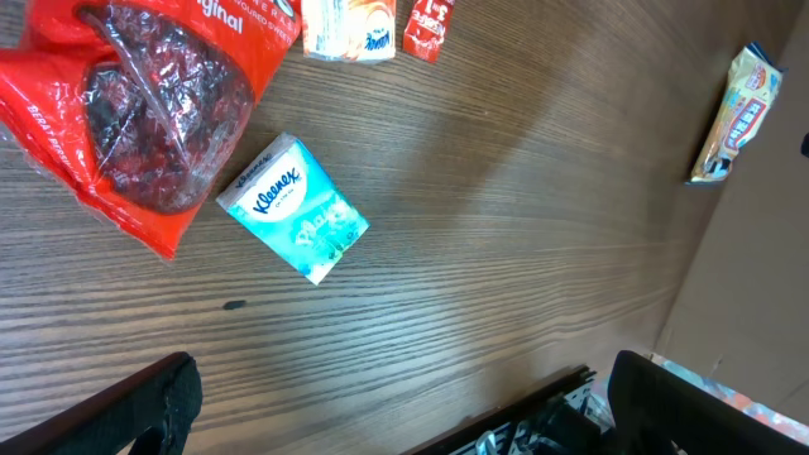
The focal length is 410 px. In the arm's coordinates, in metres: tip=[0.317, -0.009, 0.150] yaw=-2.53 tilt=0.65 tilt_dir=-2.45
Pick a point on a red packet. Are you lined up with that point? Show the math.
Red packet: pixel (427, 24)
Going straight down, the gripper lands at: (225, 202)
Offset right in the picture ≈ 0.141 m
Offset up in the picture ≈ 0.086 m
Picture right, in the arm's axes = (cos(yaw), sin(yaw)) = (cos(-2.53), sin(-2.53)) = (-0.819, -0.574)
Picture up, in the arm's axes = (-sin(yaw), cos(yaw)) = (0.574, -0.819)
Move = offset right * picture right + offset up * picture up = 0.141 * (-0.819, -0.574) + 0.086 * (0.574, -0.819) = (-0.066, -0.151) m
Target = tip + move = (0.317, -0.009) + (-0.066, -0.151) = (0.251, -0.160) m
Distance to move = sqrt((-0.066)^2 + (-0.151)^2) = 0.165 m
Lined up (within 0.02 m)? 0.165 >= 0.02, so no
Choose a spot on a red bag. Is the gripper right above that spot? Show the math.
Red bag: pixel (135, 76)
Going straight down, the gripper lands at: (225, 202)
Offset right in the picture ≈ -0.029 m
Offset up in the picture ≈ 0.061 m
Picture right, in the arm's axes = (cos(yaw), sin(yaw)) = (cos(-2.53), sin(-2.53)) = (-0.819, -0.574)
Picture up, in the arm's axes = (-sin(yaw), cos(yaw)) = (0.574, -0.819)
Move = offset right * picture right + offset up * picture up = -0.029 * (-0.819, -0.574) + 0.061 * (0.574, -0.819) = (0.059, -0.033) m
Target = tip + move = (0.317, -0.009) + (0.059, -0.033) = (0.376, -0.042) m
Distance to move = sqrt(0.059^2 + (-0.033)^2) = 0.068 m
Lined up (within 0.02 m)? 0.068 >= 0.02, so no
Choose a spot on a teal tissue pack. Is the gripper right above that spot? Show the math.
Teal tissue pack: pixel (285, 201)
Going straight down, the gripper lands at: (225, 202)
Offset right in the picture ≈ 0.026 m
Offset up in the picture ≈ -0.003 m
Picture right, in the arm's axes = (cos(yaw), sin(yaw)) = (cos(-2.53), sin(-2.53)) = (-0.819, -0.574)
Picture up, in the arm's axes = (-sin(yaw), cos(yaw)) = (0.574, -0.819)
Move = offset right * picture right + offset up * picture up = 0.026 * (-0.819, -0.574) + (-0.003) * (0.574, -0.819) = (-0.023, -0.012) m
Target = tip + move = (0.317, -0.009) + (-0.023, -0.012) = (0.294, -0.021) m
Distance to move = sqrt((-0.023)^2 + (-0.012)^2) = 0.026 m
Lined up (within 0.02 m)? 0.026 >= 0.02, so no
